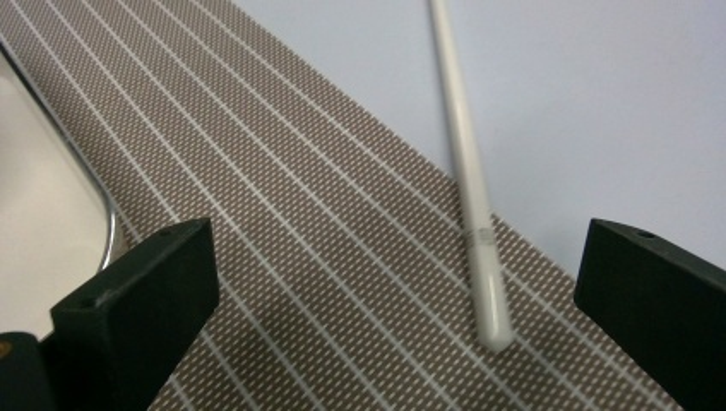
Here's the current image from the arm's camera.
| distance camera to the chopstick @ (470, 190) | 4.9 inches |
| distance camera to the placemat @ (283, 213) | 4.8 inches |
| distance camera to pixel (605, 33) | 6.1 inches |
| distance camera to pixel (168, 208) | 4.9 inches |
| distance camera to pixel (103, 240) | 4.7 inches |
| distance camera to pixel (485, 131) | 5.4 inches |
